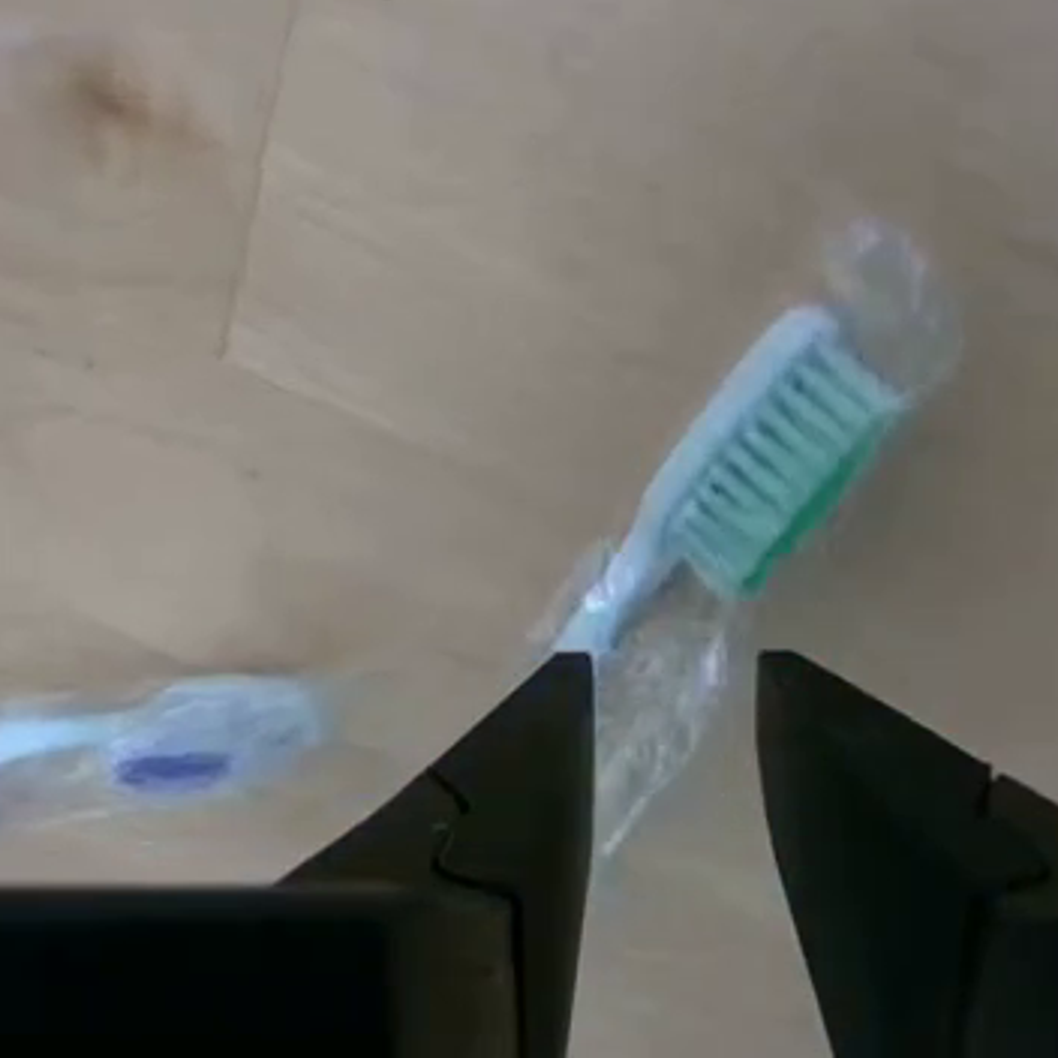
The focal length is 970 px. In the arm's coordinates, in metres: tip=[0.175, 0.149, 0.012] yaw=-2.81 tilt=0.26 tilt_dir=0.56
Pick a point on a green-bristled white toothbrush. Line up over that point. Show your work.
Green-bristled white toothbrush: pixel (740, 476)
Where the gripper would land: (698, 605)
Offset right in the picture ≈ 0.004 m
Offset up in the picture ≈ 0.020 m
Picture right, in the arm's axes = (cos(yaw), sin(yaw)) = (cos(-2.81), sin(-2.81)) = (-0.946, -0.326)
Picture up, in the arm's axes = (-sin(yaw), cos(yaw)) = (0.326, -0.946)
Move = offset right × picture right + offset up × picture up = 0.004 × (-0.946, -0.326) + 0.020 × (0.326, -0.946) = (0.003, -0.020) m
New position = tip + move = (0.175, 0.149) + (0.003, -0.020) = (0.178, 0.129) m
Length of the move = √(0.003² + (-0.020)²) = 0.02022 m
Lined up before moving (within 0.02 m)? 0.02022 ≥ 0.02, so no
